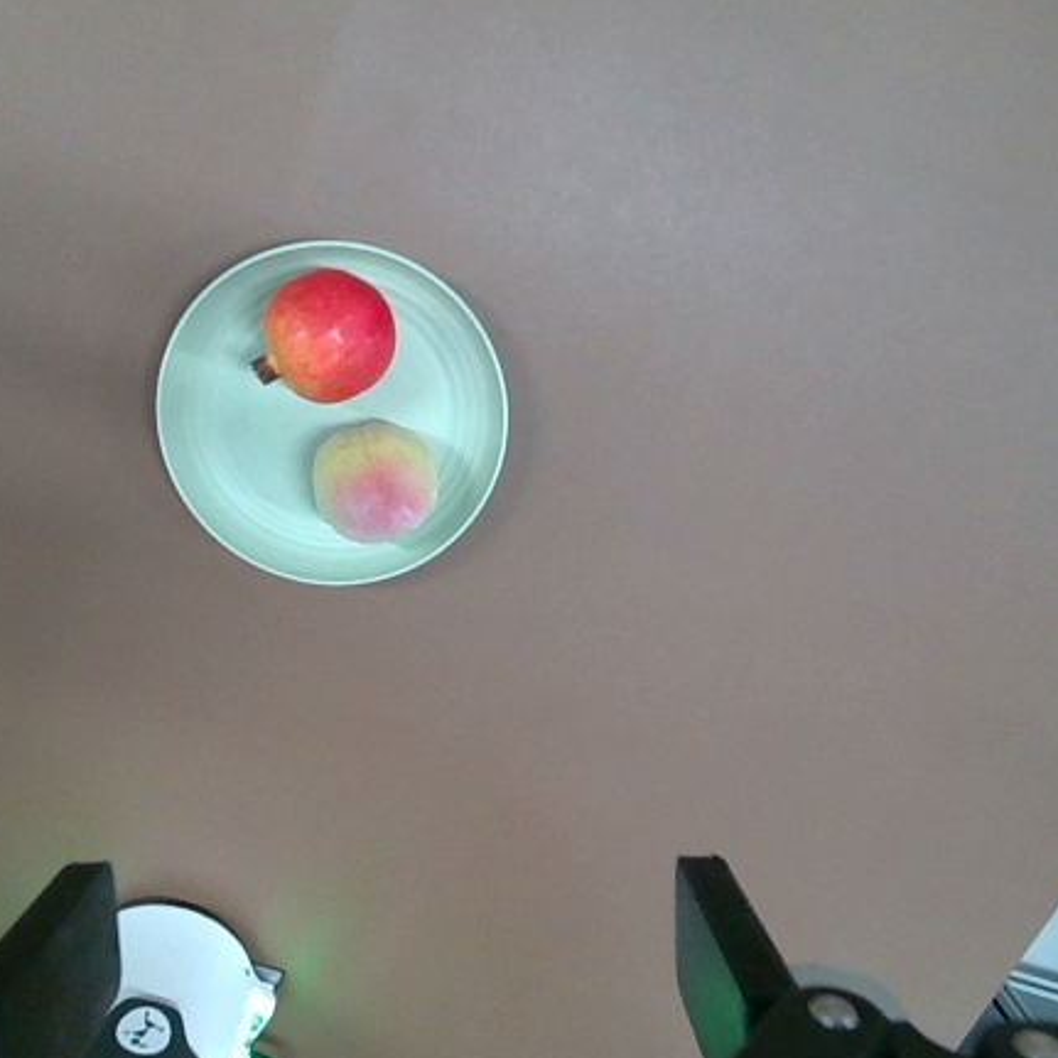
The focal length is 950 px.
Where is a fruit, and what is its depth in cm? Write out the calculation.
Pixel: (325, 317)
Endpoints: (264, 314), (392, 357)
Size in the image = sqrt((392 - 264)^2 + (357 - 314)^2) = 135 px
Actual size: about 7.8 cm
Distance = focal length * actual size / size in the image = 950 * 7.8 / 135 = 54.9 cm
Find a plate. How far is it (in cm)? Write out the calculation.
Pixel: (239, 438)
Endpoints: (158, 413), (506, 413)
Size in the image = 506 - 158 = 348 px
Actual size: about 22.5 cm
Distance = focal length * actual size / size in the image = 950 * 22.5 / 348 = 61.4 cm
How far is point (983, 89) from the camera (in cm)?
57.1
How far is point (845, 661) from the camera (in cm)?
70.0
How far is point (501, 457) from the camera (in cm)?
61.9
